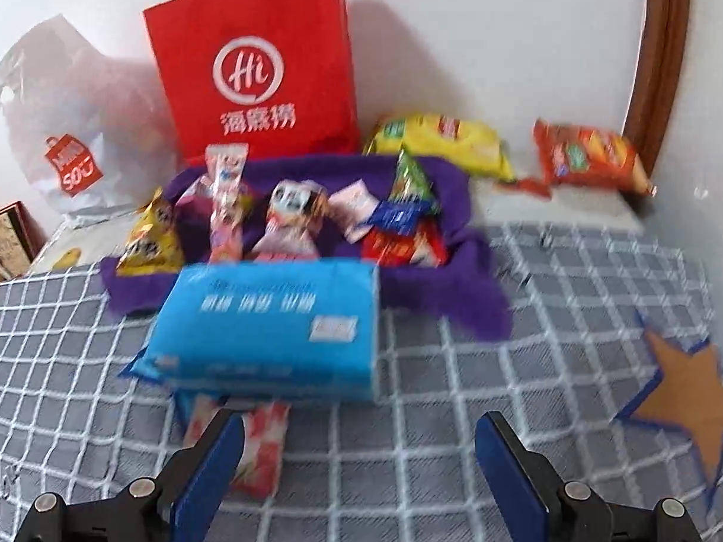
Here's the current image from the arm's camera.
Moving the blue tissue pack the least distance sideways to touch a side border, which border, left or right, would it touch?
=> Left
Taking min over x of the image's centre point and the blue tissue pack, which would be picked, the centre or the object?
=> The object
